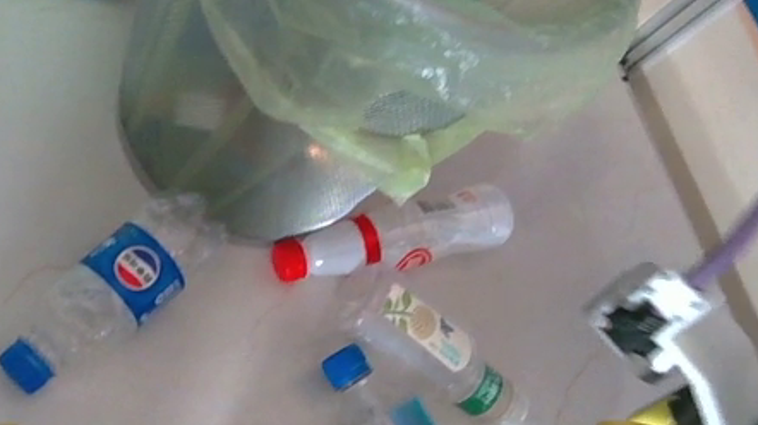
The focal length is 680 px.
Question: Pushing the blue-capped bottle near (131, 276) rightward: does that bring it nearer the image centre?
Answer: yes

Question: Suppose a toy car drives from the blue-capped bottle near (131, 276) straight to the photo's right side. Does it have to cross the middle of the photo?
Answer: yes

